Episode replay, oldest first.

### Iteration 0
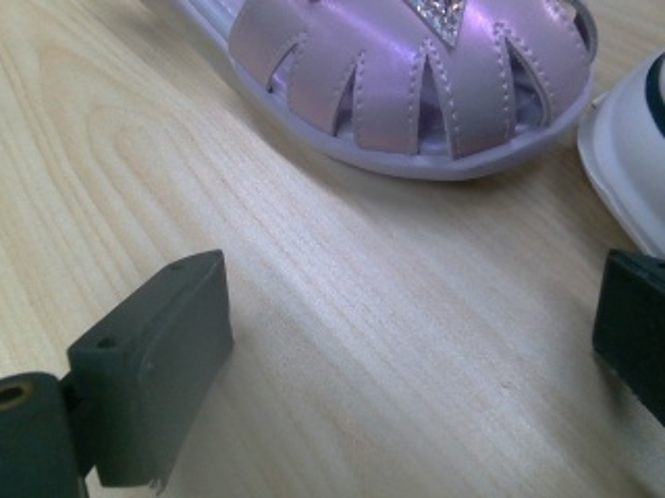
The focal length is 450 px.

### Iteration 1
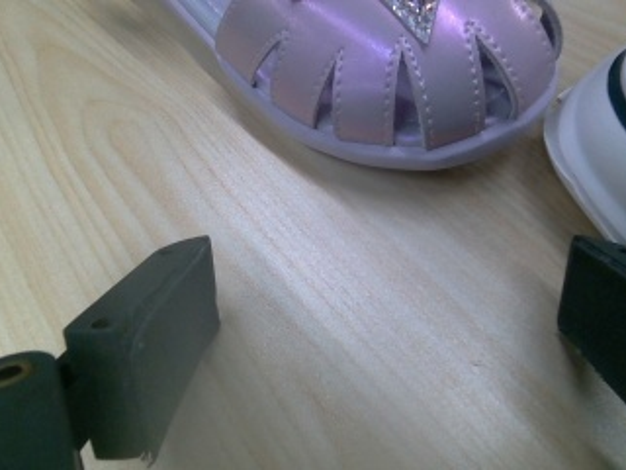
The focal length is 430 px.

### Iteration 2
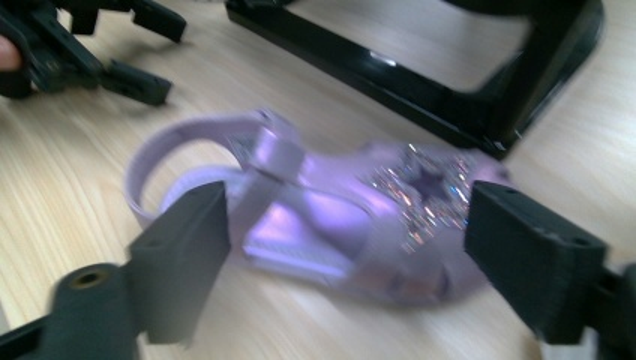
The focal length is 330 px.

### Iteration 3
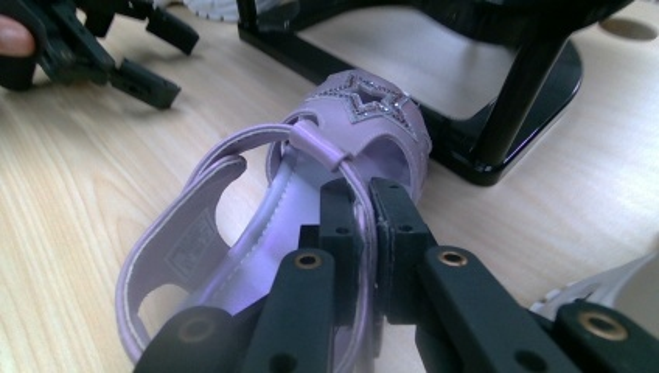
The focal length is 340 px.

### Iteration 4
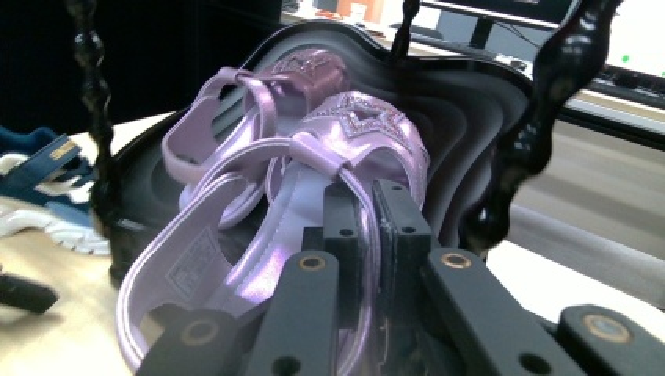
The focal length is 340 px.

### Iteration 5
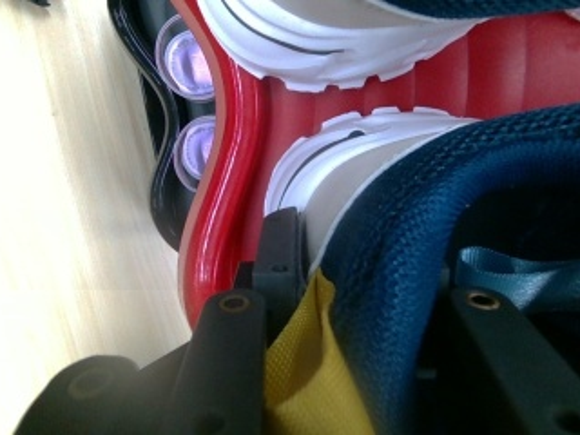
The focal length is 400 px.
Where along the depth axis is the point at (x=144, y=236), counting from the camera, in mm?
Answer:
That's 446 mm.
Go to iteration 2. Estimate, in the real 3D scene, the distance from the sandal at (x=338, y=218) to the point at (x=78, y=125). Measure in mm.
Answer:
I get 224 mm.
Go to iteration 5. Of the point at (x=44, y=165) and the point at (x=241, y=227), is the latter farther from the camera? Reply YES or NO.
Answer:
NO.
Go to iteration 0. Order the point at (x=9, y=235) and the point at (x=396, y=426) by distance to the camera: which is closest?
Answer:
The point at (x=396, y=426) is nearer the lens.
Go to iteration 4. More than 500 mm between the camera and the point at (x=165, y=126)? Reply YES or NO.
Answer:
NO.
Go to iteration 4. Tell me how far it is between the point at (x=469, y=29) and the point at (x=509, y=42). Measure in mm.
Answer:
About 208 mm.
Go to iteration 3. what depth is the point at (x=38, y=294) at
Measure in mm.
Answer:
Depth: 164 mm.
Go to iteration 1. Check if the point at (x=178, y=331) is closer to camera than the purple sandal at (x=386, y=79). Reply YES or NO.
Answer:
YES.
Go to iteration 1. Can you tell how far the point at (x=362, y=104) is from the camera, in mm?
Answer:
101 mm, roughly.
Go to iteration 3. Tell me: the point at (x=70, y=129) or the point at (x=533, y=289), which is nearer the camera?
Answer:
The point at (x=533, y=289) is nearer the lens.
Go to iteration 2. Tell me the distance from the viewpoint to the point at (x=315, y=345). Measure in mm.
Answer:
144 mm from the camera.
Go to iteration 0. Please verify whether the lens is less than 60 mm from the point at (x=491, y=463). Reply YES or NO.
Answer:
NO.
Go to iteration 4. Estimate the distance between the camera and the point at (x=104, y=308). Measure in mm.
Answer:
I'd say 284 mm.
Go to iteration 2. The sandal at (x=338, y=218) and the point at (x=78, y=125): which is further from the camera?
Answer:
It would be the point at (x=78, y=125).
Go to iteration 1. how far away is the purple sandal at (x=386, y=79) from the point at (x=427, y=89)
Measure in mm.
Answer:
About 10 mm, straight-line.
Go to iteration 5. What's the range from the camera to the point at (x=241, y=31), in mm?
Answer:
The point at (x=241, y=31) sits about 129 mm away.
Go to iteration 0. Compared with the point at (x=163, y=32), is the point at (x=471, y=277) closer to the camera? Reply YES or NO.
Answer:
YES.
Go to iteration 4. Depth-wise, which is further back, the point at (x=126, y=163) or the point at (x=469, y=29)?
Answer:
The point at (x=469, y=29), I'd say.
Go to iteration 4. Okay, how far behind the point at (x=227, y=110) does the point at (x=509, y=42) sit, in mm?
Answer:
That's about 1222 mm.
